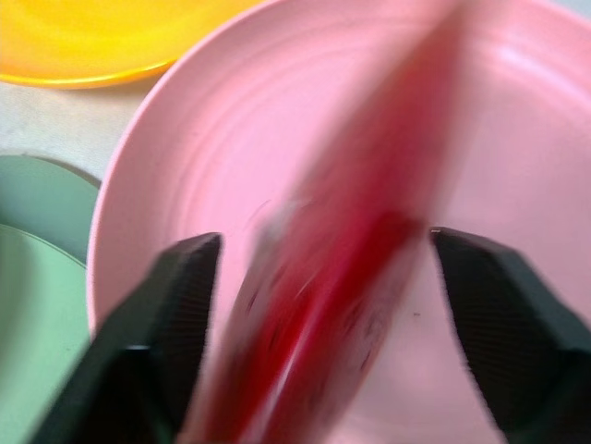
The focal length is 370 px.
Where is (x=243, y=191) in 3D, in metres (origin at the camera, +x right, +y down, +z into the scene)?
(-0.018, -0.011, 0.139)

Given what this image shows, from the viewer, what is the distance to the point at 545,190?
0.137 metres

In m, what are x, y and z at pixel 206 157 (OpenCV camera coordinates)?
(-0.033, -0.024, 0.141)

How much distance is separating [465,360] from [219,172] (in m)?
0.102

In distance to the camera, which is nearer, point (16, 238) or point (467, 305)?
point (467, 305)

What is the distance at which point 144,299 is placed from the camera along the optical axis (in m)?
0.067

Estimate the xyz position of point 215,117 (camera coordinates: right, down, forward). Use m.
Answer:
(-0.029, -0.041, 0.143)

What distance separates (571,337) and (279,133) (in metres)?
0.114

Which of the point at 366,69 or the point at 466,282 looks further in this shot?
the point at 366,69

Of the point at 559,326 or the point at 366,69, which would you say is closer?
the point at 559,326

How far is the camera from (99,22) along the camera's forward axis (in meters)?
0.170

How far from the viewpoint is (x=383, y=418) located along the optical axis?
98 millimetres

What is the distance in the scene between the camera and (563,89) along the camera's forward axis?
0.484 feet

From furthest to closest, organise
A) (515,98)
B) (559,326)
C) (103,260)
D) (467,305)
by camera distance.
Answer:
(515,98) → (103,260) → (467,305) → (559,326)

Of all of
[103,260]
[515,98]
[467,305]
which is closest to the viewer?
[467,305]

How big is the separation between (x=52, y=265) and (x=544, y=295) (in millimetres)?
156

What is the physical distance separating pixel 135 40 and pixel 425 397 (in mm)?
179

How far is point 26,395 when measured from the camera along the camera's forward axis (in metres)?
0.128

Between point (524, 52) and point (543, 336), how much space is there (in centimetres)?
13.7

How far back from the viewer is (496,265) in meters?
0.076

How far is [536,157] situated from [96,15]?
0.204 m

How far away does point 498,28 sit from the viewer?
15.2cm

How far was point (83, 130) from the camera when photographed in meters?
0.158
